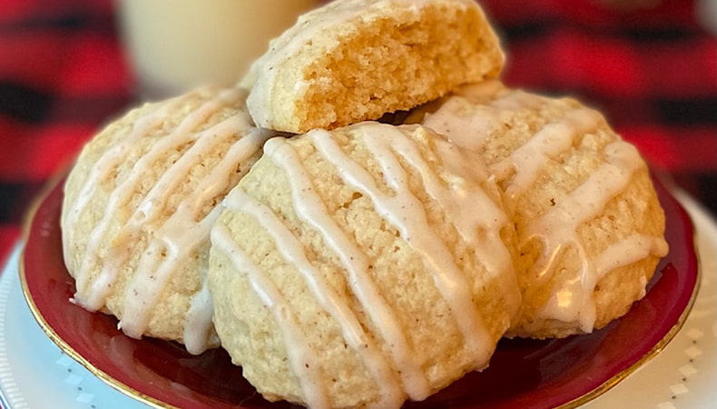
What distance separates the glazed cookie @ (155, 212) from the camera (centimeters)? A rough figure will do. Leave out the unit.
30
